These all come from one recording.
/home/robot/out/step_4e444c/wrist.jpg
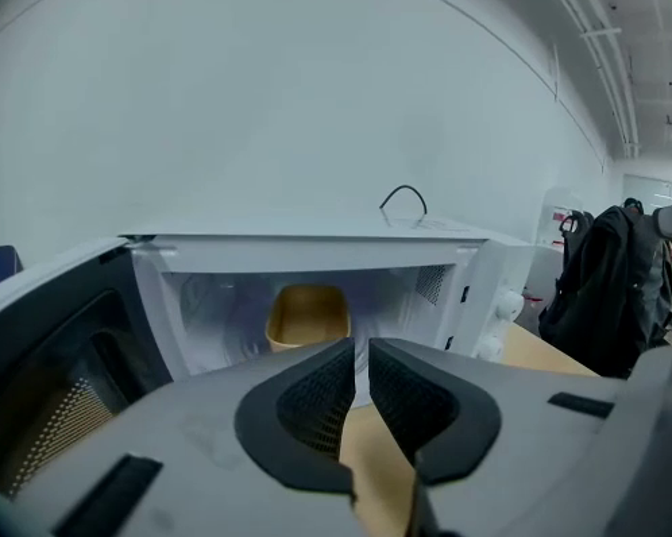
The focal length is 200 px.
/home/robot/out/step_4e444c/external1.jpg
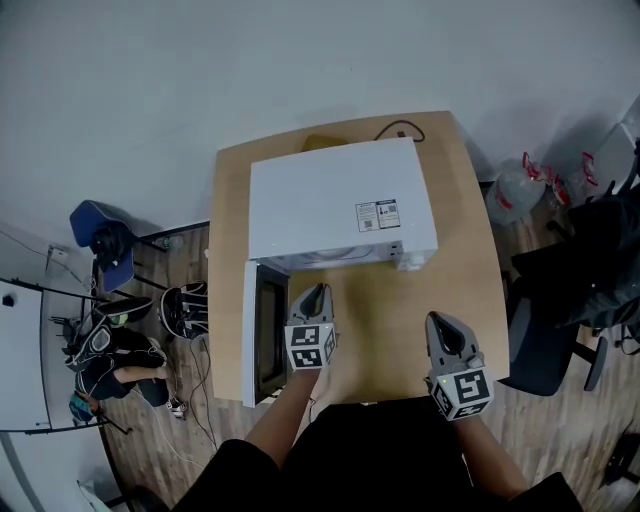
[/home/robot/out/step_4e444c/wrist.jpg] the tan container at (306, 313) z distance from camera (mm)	356
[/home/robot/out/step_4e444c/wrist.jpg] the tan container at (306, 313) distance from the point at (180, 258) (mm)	246
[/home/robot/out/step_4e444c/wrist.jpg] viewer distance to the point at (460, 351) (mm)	243
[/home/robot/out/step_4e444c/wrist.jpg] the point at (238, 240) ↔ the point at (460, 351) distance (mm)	293
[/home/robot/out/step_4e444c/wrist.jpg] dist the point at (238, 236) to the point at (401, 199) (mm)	407
